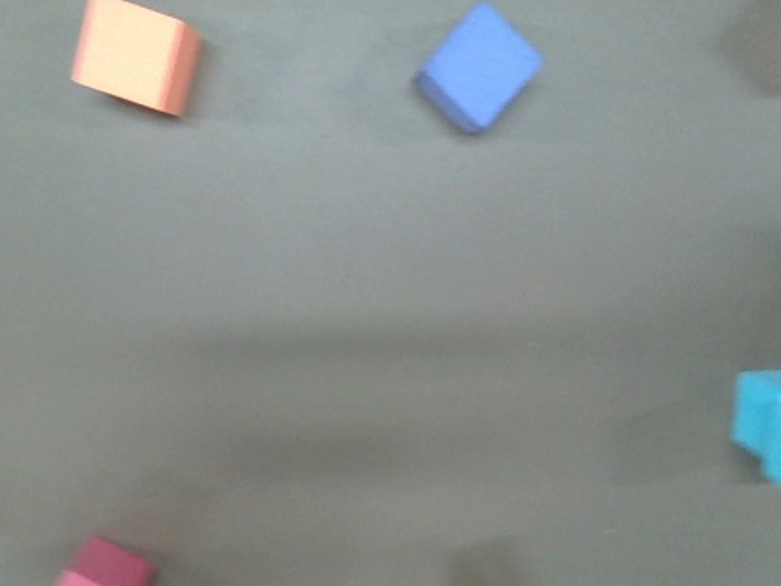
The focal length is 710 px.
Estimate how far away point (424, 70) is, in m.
0.476
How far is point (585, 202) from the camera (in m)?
0.556
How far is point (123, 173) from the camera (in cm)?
54.9
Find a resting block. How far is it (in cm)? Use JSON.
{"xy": [138, 54], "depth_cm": 46.9}
